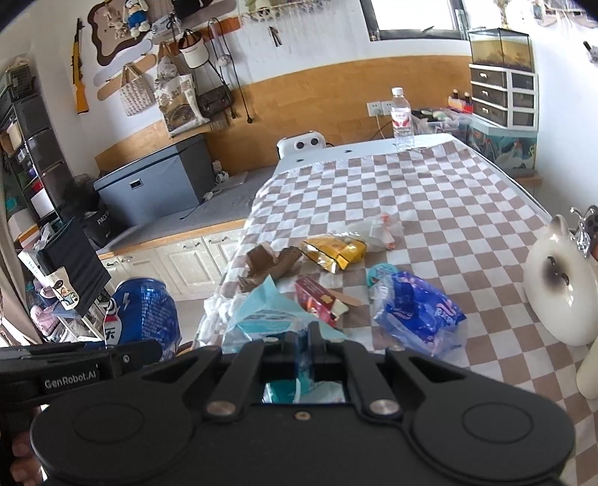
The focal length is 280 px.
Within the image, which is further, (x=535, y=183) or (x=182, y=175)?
(x=182, y=175)

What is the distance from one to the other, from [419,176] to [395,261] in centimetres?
34.4

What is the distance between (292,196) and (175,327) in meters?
0.56

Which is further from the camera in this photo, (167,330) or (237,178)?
(237,178)

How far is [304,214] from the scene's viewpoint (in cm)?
63.7

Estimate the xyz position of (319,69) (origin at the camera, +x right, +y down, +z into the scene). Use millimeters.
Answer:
(83, -1062, 1294)

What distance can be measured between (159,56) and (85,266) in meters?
1.34

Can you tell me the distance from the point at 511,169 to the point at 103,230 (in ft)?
7.66

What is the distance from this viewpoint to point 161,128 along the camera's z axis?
4.990ft

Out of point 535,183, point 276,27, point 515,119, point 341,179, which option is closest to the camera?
point 341,179

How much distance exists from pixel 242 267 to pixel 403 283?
1.030ft

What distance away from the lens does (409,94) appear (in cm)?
132.6

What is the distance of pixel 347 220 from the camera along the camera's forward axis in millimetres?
574

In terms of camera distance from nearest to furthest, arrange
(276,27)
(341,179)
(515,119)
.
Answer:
(341,179) → (515,119) → (276,27)

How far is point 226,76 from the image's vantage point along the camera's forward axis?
1318 mm

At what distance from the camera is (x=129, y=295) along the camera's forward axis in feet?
0.66

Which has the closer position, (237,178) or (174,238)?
(174,238)

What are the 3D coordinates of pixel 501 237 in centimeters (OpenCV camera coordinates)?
(35.8, -4.0, 41.4)

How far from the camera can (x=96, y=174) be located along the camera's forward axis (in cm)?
167.9

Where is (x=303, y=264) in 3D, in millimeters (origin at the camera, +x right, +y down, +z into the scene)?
(-2, 9, 489)

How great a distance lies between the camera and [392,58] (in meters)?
1.21

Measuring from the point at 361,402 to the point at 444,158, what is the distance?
32.72 inches

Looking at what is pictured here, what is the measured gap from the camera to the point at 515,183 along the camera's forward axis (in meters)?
0.54
